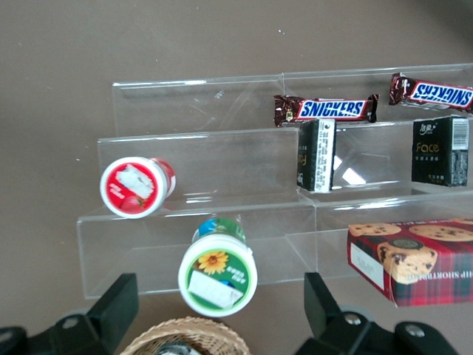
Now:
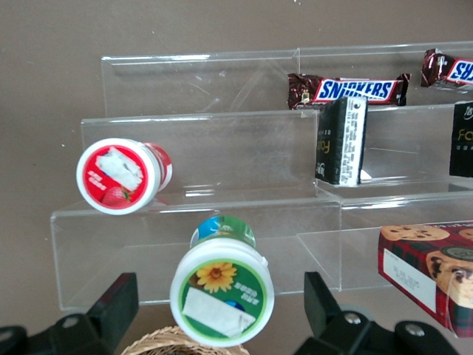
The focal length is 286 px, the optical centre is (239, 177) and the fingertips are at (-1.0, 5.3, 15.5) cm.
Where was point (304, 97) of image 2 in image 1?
[288, 115]
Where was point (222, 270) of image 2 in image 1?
[217, 257]
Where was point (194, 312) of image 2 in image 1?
[197, 289]
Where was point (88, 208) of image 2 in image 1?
[109, 214]
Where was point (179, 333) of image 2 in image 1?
[182, 323]
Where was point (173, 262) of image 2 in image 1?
[178, 256]
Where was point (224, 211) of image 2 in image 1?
[219, 214]
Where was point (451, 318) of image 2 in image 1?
[393, 292]
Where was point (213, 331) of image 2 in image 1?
[211, 304]
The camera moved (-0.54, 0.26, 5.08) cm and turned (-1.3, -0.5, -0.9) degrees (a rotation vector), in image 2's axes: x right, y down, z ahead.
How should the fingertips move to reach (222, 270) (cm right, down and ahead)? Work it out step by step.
Match in image 1: (217, 257)
Lens distortion: small
Without the rotation = (217, 257) rotated by (1.3, 0.5, 0.9) degrees = (218, 250)
Shift in y = 250 − 270 = -20 px
Pixels from centre = 250 − 177 = 73 px
Depth = (focal length × move down − pixels from centre × move ahead) ÷ shift = (286 × 0.26 − 73 × 5.08) ÷ (-20) = (74.36 − 370.84) ÷ (-20) = -296.48 ÷ (-20) = 14.8 cm
Right of the camera = (x − centre x) × depth ÷ focal length = (222 − 239) × 14.8 ÷ 286 = -0.9 cm
Down from the camera = (y − centre y) × depth ÷ focal length = (270 − 177) × 14.8 ÷ 286 = 4.8 cm
From the fingertips = (right, down, depth) − fingertips = (-0.9, 4.8, 14.8) − (-1.0, 5.3, 15.5) = (0.1, -0.5, -0.7) cm
Between the fingers? yes
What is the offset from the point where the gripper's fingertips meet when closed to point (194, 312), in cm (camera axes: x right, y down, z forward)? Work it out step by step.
Match in image 1: (197, 289)
Lens distortion: small
Without the rotation = (197, 289) rotated by (1.3, 0.5, 0.9) degrees = (198, 281)
Shift in y = 281 − 312 = -31 px
Pixels from centre = 281 − 177 = 104 px
Depth = (focal length × move down − pixels from centre × move ahead) ÷ shift = (286 × 0.26 − 104 × 5.08) ÷ (-31) = (74.36 − 528.32) ÷ (-31) = -453.96 ÷ (-31) = 14.6 cm
Right of the camera = (x − centre x) × depth ÷ focal length = (194 − 239) × 14.6 ÷ 286 = -2.3 cm
Down from the camera = (y − centre y) × depth ÷ focal length = (312 − 177) × 14.6 ÷ 286 = 6.9 cm
From the fingertips = (right, down, depth) − fingertips = (-2.3, 6.9, 14.6) − (-1.0, 5.3, 15.5) = (-1.3, 1.6, -0.9) cm
Between the fingers? maybe
